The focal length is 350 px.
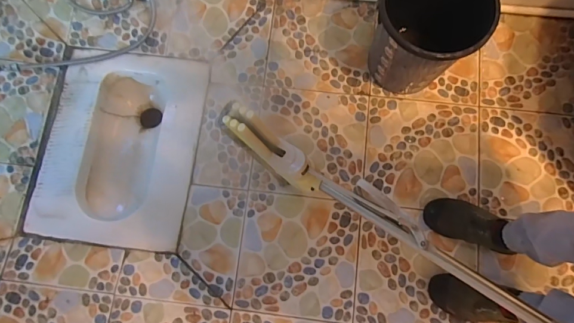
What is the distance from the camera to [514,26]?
1004mm

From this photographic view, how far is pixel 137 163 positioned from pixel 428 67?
0.865 m

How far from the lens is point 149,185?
95.5 centimetres

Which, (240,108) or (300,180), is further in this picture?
(300,180)

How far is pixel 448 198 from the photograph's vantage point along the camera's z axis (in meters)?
0.901

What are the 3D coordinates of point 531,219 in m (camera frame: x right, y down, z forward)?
(0.524, 0.125, 0.749)

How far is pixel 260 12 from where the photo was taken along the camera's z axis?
104.1 centimetres

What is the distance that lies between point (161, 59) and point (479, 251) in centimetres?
101.1

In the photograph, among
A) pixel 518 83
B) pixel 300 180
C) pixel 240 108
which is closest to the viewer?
pixel 240 108

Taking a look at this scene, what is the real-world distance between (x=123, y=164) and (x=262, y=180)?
0.459 meters

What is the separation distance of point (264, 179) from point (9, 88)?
784mm

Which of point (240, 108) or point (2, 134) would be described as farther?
point (2, 134)

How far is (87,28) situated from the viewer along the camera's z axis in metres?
1.062

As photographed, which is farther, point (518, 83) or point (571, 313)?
point (518, 83)

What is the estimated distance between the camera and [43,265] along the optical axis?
890 mm

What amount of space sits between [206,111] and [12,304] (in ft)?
2.238

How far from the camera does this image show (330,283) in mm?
867

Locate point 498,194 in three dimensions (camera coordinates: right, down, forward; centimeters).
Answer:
(54.9, 8.6, 90.6)

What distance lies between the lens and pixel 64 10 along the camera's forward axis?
1.066 metres

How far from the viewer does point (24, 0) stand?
3.446 feet

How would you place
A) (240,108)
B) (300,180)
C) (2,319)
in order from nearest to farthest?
(240,108) < (300,180) < (2,319)

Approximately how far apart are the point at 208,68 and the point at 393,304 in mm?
814

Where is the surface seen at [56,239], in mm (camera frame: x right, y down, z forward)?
(-600, 203, 908)
